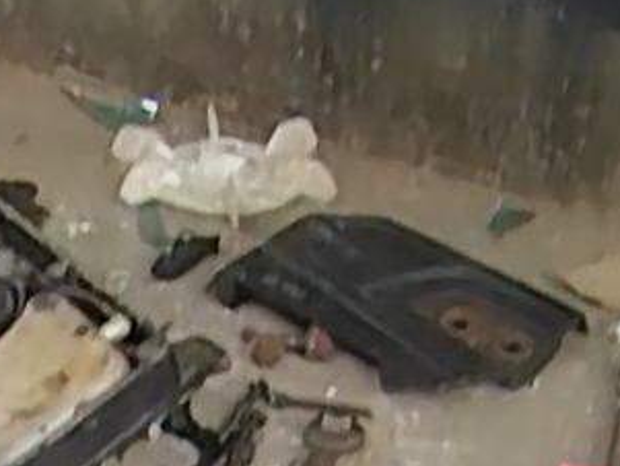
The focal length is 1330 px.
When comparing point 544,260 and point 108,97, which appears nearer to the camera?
point 544,260

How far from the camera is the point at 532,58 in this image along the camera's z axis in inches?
30.65

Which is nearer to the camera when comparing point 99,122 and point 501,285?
point 501,285

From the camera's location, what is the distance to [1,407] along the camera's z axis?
1.744 ft

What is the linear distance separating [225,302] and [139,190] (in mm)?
141

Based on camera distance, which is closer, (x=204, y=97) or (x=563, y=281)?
(x=563, y=281)

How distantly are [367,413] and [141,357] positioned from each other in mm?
121

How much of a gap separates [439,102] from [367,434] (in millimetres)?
285

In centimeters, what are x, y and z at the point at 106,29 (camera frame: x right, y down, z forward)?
(-13.8, -13.8, 92.8)

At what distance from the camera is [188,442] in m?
0.59

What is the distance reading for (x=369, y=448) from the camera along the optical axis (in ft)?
1.93

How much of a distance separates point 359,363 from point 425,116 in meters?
0.23

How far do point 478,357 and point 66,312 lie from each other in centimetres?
19.8

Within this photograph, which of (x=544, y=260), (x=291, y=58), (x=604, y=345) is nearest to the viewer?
(x=604, y=345)

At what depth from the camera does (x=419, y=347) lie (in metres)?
0.63

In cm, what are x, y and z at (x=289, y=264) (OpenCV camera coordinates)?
(-1.0, 1.6, 68.3)

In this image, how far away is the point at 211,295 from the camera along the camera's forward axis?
2.284 feet

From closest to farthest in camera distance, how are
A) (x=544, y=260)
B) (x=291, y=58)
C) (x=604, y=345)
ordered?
1. (x=604, y=345)
2. (x=544, y=260)
3. (x=291, y=58)

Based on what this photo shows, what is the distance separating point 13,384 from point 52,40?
47.2 centimetres

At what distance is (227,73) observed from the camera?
89.4 cm

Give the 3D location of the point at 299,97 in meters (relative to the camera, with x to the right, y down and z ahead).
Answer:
(-0.006, -0.087, 0.870)

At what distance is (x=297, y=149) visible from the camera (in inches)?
32.92

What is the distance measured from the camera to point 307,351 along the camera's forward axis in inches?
25.79
